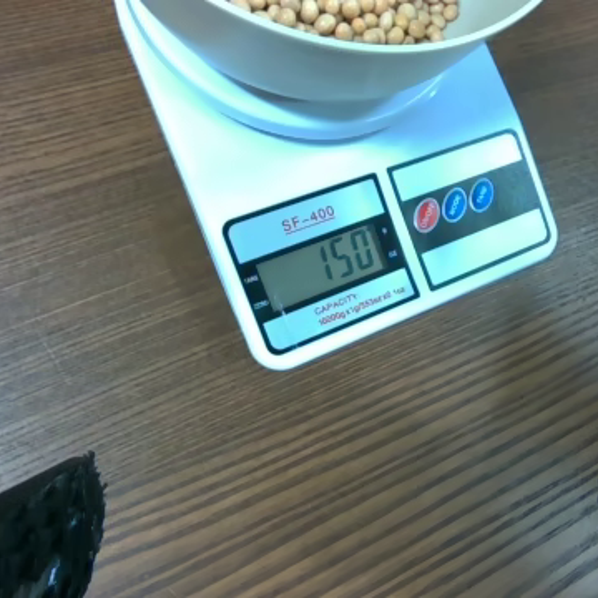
The three-part move needed to put the fingertips on the scale at (372,208) is 0 inches right, 0 inches up and 6 inches forward.
In this image, the depth of the grey display at (333,263) is roughly 9 inches.
The approach depth from the fingertips to the bowl at (299,65) is about 4 inches.
